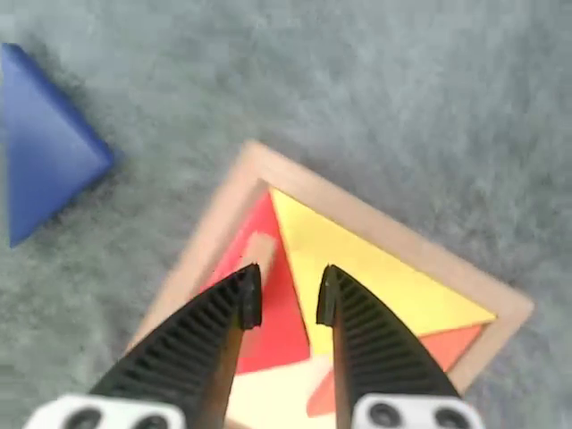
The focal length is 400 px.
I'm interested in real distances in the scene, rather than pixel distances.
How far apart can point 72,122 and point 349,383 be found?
0.111 meters

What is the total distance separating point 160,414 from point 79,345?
0.113 meters

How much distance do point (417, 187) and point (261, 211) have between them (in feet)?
0.186

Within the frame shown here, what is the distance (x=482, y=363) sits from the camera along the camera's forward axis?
0.156 m

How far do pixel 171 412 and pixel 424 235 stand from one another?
0.358 ft

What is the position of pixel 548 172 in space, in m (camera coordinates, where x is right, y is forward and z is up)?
(0.090, 0.143, 0.015)

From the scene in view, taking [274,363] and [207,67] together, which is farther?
[274,363]

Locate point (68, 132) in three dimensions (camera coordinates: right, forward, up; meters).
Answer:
(-0.071, 0.126, 0.026)

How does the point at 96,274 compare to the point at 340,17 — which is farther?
the point at 96,274

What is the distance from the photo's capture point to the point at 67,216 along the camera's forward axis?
144 mm

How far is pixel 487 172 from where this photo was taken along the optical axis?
5.63 inches

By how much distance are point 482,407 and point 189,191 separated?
15.1 centimetres

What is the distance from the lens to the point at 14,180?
13.1 cm

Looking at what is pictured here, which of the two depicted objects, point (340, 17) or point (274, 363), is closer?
point (340, 17)

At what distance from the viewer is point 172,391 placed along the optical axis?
75 mm

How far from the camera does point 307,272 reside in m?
0.143

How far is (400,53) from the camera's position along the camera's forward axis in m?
0.132

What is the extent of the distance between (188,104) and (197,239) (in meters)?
0.046

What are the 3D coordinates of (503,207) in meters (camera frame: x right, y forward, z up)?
(0.076, 0.146, 0.003)

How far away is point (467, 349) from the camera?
15.4 centimetres

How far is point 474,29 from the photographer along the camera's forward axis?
13.0 centimetres
